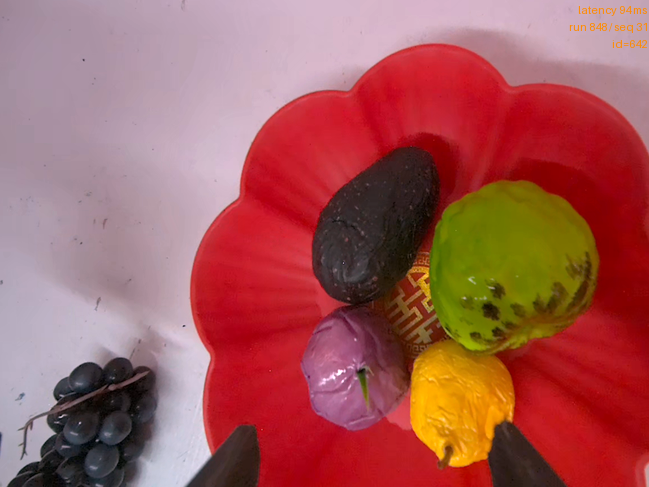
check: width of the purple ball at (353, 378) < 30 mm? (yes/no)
no
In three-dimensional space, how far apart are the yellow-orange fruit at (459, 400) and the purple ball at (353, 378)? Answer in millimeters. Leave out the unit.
51
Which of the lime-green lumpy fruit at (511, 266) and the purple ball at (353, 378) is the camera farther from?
purple ball
